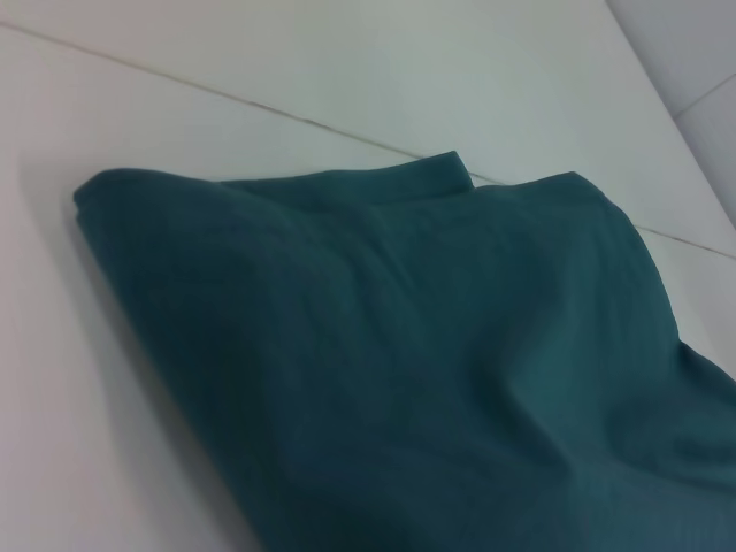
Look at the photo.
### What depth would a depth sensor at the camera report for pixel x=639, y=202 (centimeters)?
Approx. 59.7 cm.

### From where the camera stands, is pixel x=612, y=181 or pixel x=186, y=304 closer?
Pixel x=186, y=304.

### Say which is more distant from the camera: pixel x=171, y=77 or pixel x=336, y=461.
Pixel x=171, y=77.

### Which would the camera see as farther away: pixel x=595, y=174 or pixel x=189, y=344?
Pixel x=595, y=174.

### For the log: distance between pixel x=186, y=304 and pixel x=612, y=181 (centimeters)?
Approx. 45.1 cm.

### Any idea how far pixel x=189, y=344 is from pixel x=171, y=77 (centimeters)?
Approx. 13.5 cm.

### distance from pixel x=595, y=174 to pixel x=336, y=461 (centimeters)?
Approx. 41.8 cm.

